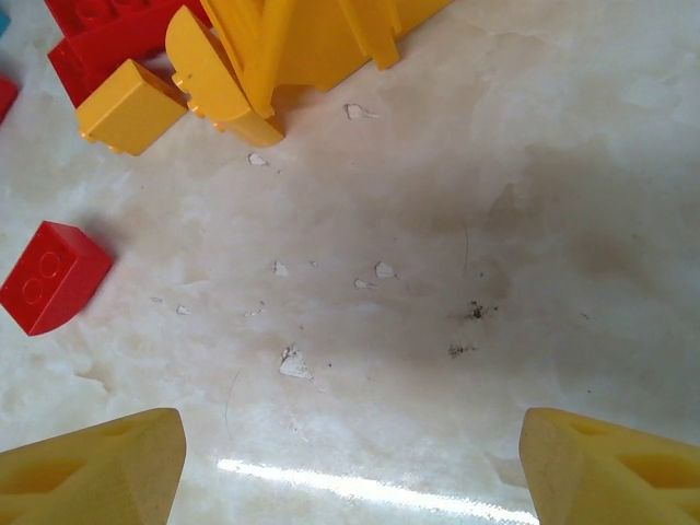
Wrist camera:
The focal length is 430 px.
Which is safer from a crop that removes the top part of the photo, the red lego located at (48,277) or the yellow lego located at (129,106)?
The red lego.
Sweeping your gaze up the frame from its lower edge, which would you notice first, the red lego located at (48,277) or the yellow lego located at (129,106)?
The red lego.
